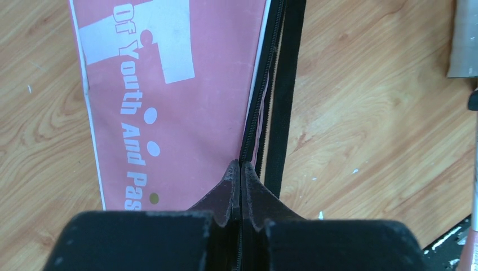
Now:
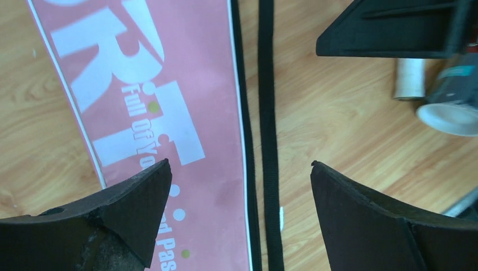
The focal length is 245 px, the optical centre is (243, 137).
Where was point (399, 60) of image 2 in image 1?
[457, 28]
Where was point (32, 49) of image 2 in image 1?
[26, 84]
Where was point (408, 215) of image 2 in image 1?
on the gripper
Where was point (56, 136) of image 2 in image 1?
[77, 174]
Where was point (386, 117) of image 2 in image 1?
[436, 100]
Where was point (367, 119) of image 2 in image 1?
[413, 106]
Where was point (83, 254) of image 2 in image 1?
on the gripper
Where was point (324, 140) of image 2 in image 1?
[363, 137]
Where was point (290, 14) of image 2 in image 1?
out of view
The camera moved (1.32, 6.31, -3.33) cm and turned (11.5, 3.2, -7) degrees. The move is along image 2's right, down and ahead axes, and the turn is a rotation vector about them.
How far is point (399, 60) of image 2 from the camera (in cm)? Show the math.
Same point in image 1: (457, 28)
Lens distortion: small
Corrected for the turn = (457, 28) rotated by (-11.5, -3.2, 7) degrees = (431, 109)
Disparity in y = 109 - 60 = 49 px
Pixels from centre = 109 - 137 = -28 px
Depth = (focal length × move down - pixels from centre × move ahead) / disparity = (245 × 6.31 - (-28) × (-3.33)) / 49 = (1545.95 - 93.24) / 49 = 1452.71 / 49 = 29.6 cm
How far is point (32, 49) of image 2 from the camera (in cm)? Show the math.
Same point in image 1: (26, 84)
Lens distortion: small
Corrected for the turn = (26, 84) rotated by (-11.5, -3.2, 7) degrees = (14, 105)
Disparity in y = 105 - 49 = 56 px
Pixels from centre = 105 - 137 = -32 px
Depth = (focal length × move down - pixels from centre × move ahead) / disparity = (245 × 6.31 - (-32) × (-3.33)) / 56 = (1545.95 - 106.56) / 56 = 1439.39 / 56 = 25.7 cm
